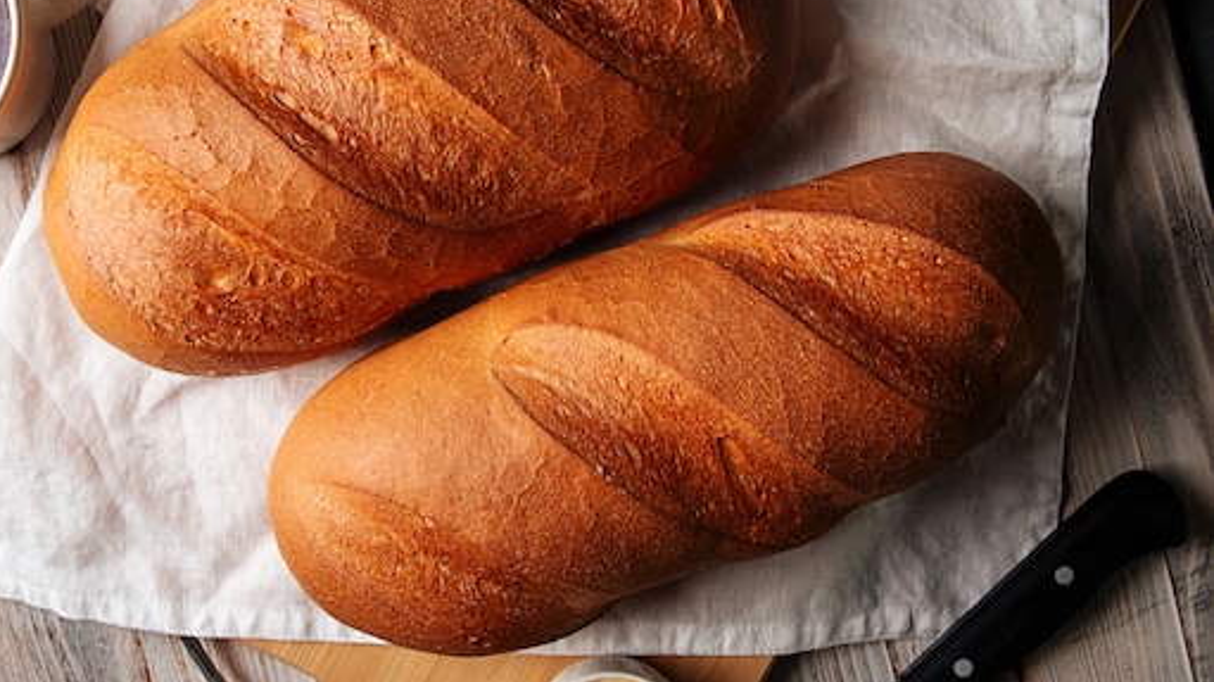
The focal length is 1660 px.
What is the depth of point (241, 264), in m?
0.49
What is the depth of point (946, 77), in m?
0.54
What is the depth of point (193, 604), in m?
0.54
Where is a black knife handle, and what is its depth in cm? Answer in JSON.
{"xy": [1048, 588], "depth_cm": 53.2}
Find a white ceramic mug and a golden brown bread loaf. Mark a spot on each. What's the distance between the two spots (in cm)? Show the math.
White ceramic mug: pixel (5, 29), depth ≈ 50.0 cm
Golden brown bread loaf: pixel (668, 405), depth ≈ 47.8 cm
Offset in the image plane ≈ 22.7 cm
Depth offset = 50.0 − 47.8 = 2.2 cm
Distance = √(offset in the image plane² + depth offset²) = √(22.7² + 2.2²) = 22.8 cm
